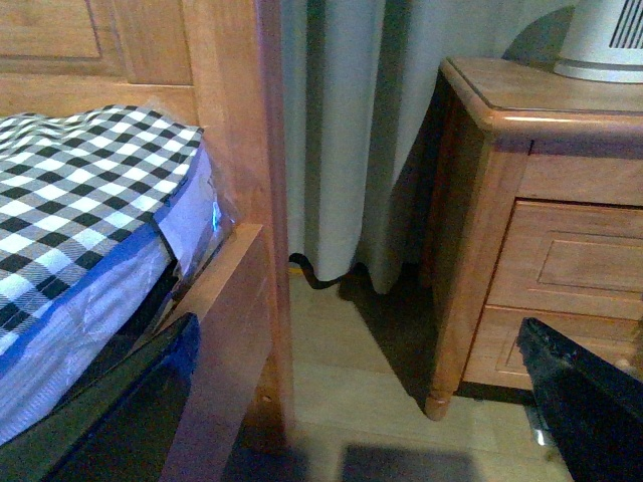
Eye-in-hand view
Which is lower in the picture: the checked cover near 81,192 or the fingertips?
the fingertips
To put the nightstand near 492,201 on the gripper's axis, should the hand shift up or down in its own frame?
down
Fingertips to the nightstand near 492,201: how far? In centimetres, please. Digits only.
36.5
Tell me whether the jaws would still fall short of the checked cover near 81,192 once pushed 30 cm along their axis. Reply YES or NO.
NO
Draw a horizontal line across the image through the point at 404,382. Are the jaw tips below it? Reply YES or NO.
NO
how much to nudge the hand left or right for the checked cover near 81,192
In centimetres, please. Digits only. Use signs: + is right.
-14.6
